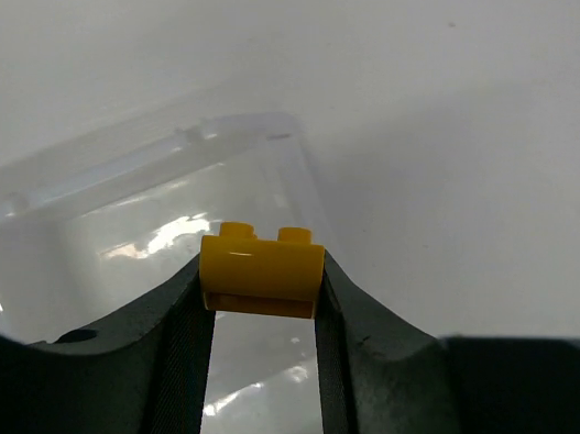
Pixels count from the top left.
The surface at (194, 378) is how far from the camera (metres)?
~0.106 m
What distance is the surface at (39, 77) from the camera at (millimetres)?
~274 mm
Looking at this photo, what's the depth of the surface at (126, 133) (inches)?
~11.1 in
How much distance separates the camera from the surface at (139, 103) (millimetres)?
~282 mm
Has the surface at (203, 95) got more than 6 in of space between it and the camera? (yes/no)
yes
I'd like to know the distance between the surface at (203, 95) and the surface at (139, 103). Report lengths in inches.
~1.7 in
